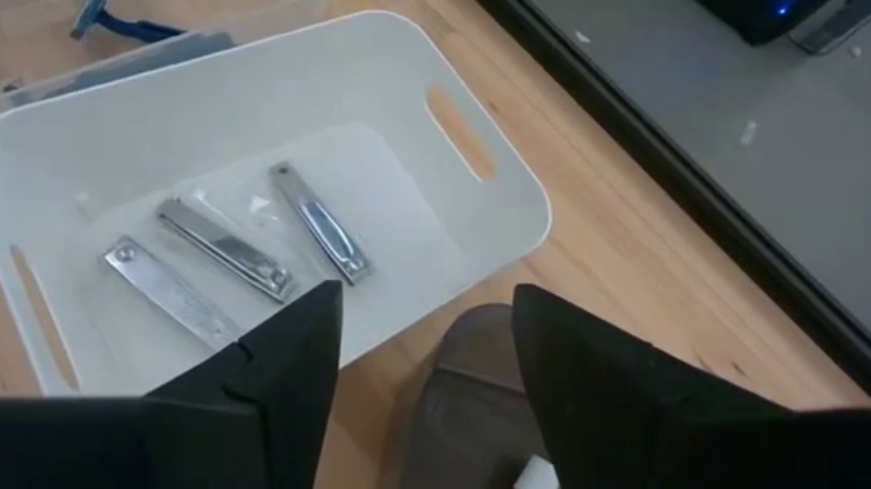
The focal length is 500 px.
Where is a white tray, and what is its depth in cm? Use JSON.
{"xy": [488, 249], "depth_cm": 23.9}
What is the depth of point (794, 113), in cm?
186.8
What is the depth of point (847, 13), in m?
1.840
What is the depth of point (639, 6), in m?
1.896
